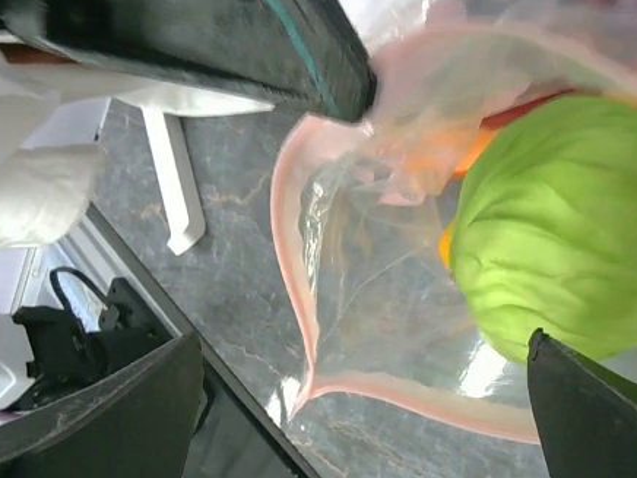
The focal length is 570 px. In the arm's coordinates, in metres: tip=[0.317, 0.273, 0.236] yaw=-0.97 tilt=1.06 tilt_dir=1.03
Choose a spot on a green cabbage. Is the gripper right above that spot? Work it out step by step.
Green cabbage: at (576, 233)
Going straight down, the gripper lands at: (596, 319)
Offset right in the picture ~ 0.038 m (measured in the arm's xy plane; from this camera angle, the point appears left of the landing spot)
Offset up in the picture ~ 0.034 m
Picture right, in the arm's axes = (cos(yaw), sin(yaw)) = (cos(-0.97), sin(-0.97)) = (0.565, -0.825)
Picture up, in the arm's axes = (-sin(yaw), cos(yaw)) = (0.825, 0.565)
Move = offset right * picture right + offset up * picture up = 0.038 * (0.565, -0.825) + 0.034 * (0.825, 0.565) = (0.050, -0.012) m
Goal = tip + move = (0.317, 0.273) + (0.050, -0.012) = (0.367, 0.261) m
Distance to move = sqrt(0.050**2 + (-0.012)**2) = 0.051 m
Lined up (within 0.02 m)? 0.051 >= 0.02, so no
